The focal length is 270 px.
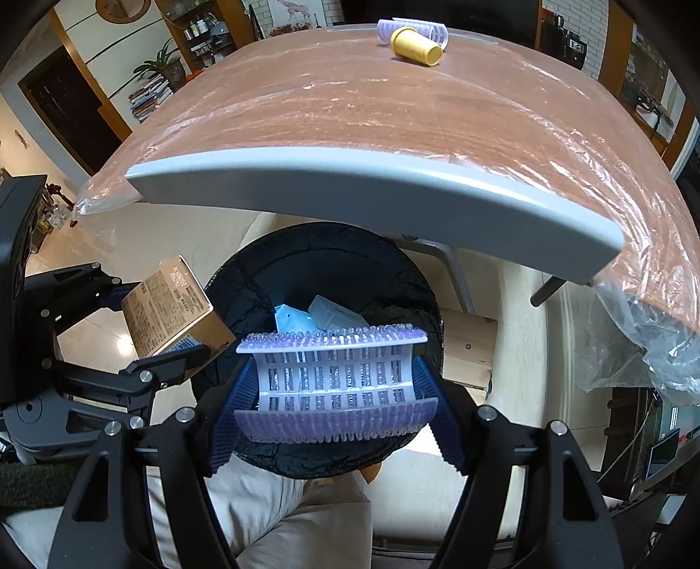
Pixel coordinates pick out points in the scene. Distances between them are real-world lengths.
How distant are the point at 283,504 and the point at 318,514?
0.06m

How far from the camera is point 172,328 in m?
0.13

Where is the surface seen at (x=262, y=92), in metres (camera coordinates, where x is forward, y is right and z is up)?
(0.175, -0.064, 0.174)

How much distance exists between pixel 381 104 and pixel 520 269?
980mm

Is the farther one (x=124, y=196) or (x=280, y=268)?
(x=280, y=268)

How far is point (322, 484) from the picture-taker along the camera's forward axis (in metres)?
0.42

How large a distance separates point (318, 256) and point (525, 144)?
0.688 feet

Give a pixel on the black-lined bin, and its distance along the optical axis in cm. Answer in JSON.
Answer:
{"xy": [315, 280], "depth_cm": 30.1}

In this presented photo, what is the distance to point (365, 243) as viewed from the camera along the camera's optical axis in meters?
0.24

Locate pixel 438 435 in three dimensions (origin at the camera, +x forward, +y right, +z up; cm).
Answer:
(7.6, 3.4, -4.6)

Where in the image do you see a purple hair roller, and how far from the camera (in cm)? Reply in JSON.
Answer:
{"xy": [337, 385], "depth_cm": 9.5}

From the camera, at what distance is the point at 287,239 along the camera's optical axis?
0.25 m

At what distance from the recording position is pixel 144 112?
106.6cm

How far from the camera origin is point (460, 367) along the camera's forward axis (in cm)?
38.8

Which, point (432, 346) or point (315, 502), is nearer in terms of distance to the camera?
point (432, 346)

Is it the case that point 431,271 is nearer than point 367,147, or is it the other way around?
point 367,147

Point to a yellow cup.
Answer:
[416, 45]

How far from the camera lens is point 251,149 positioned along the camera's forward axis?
0.344ft

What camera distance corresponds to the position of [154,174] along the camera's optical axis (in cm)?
12.8

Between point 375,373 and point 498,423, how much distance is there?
4.9 centimetres
